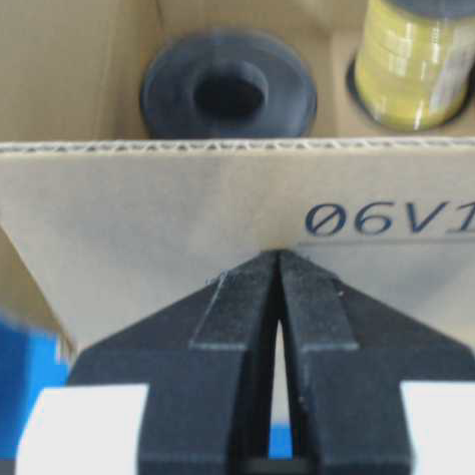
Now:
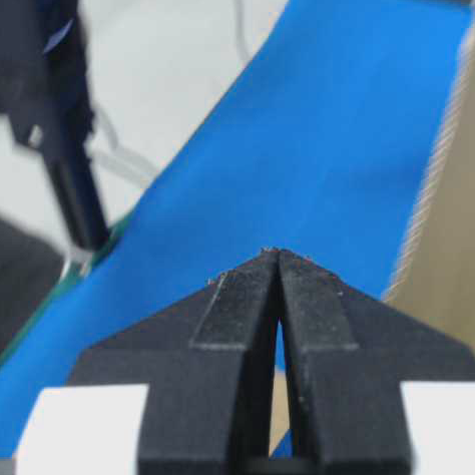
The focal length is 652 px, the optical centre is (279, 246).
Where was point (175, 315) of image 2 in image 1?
on the gripper
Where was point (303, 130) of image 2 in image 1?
out of view
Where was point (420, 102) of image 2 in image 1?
out of view
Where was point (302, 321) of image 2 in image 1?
on the gripper
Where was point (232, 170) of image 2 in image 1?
out of view
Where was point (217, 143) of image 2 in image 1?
out of view
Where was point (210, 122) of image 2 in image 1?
out of view
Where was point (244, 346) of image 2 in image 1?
on the gripper
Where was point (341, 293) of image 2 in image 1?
on the gripper
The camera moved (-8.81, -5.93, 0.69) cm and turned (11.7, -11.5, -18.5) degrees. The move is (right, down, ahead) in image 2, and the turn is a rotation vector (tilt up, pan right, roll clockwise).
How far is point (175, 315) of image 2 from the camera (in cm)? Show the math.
Same point in image 1: it moves with the camera, so can't triangulate
Depth by eye ≈ 11.4 cm
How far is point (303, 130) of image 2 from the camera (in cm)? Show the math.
Same point in image 1: out of view, so can't triangulate
Depth by eye ≈ 56.7 cm
